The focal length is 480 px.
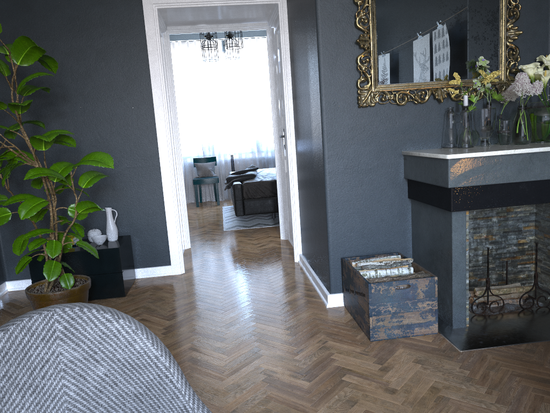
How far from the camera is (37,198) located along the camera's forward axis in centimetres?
275

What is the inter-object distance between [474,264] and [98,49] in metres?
3.24

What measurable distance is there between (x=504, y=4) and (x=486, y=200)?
1.30 meters

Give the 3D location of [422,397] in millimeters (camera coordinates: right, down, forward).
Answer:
(626, 773, 2014)

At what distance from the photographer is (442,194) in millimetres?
2579

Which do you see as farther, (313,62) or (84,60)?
(84,60)

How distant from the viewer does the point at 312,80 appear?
309 cm

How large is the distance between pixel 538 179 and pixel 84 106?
3273mm

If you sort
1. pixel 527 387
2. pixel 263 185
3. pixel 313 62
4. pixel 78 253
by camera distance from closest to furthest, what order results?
pixel 527 387 → pixel 313 62 → pixel 78 253 → pixel 263 185

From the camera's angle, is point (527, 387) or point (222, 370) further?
point (222, 370)

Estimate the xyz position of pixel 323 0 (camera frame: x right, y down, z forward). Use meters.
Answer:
(0.29, -1.26, 2.82)

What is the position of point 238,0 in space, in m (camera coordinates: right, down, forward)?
(-0.29, -1.71, 3.81)

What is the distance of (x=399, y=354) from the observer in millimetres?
2398

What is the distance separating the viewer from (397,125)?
2988mm

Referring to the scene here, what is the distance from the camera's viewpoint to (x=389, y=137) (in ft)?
9.83

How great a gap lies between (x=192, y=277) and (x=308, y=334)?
5.08ft

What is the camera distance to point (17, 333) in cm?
96

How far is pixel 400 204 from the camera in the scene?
3.07 meters

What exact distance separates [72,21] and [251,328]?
2.76 m

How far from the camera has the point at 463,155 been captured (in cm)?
243

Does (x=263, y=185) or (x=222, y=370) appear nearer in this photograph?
(x=222, y=370)

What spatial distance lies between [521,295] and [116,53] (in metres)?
3.39

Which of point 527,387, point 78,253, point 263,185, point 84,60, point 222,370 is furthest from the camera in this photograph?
point 263,185
